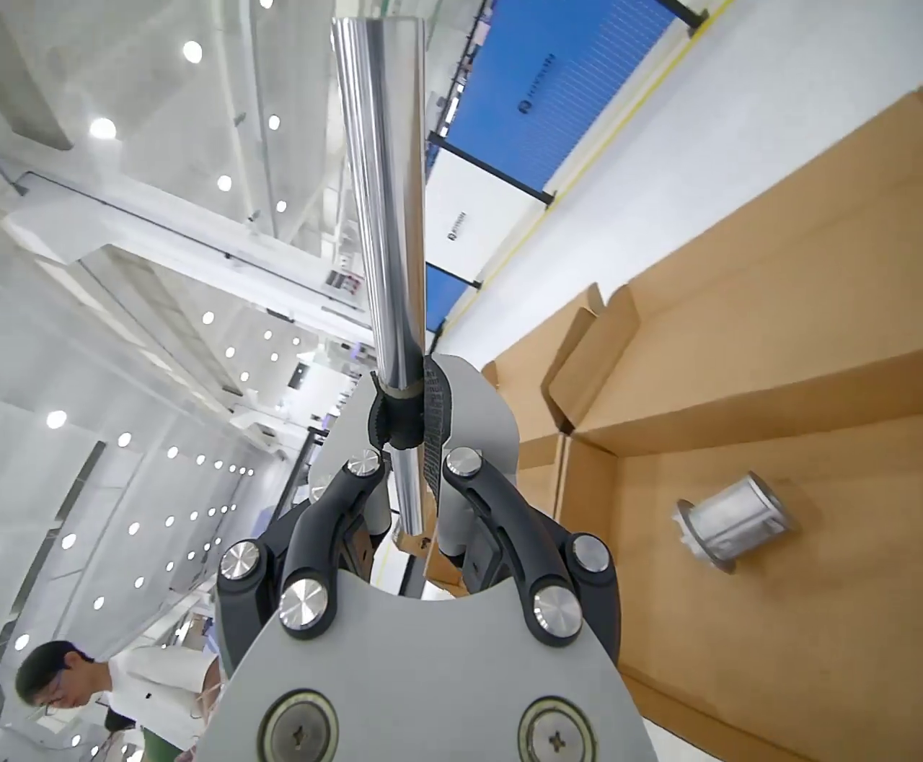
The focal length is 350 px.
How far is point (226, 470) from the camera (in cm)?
587.5
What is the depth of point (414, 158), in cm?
7.6
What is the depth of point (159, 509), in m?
5.00
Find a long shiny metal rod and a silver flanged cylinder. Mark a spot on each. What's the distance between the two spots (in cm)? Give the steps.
Long shiny metal rod: at (381, 208), depth ≈ 8.0 cm
Silver flanged cylinder: at (731, 521), depth ≈ 21.8 cm
Difference in the image plane ≈ 25.1 cm
Depth difference = 21.8 − 8.0 = 13.8 cm
Distance = √(difference in the image plane² + depth difference²) = √(25.1² + 13.8²) = 28.6 cm
